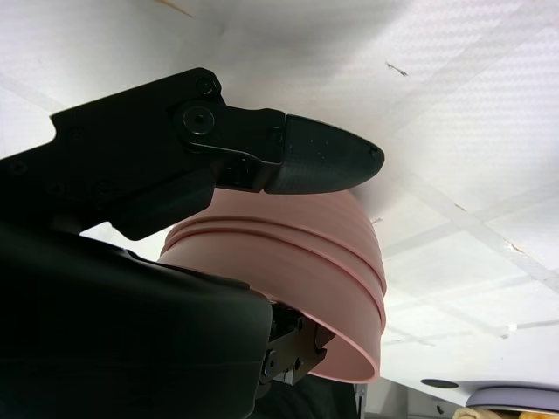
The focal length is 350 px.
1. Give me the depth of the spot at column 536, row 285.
249 mm.
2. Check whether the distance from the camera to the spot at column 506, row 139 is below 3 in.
Nope
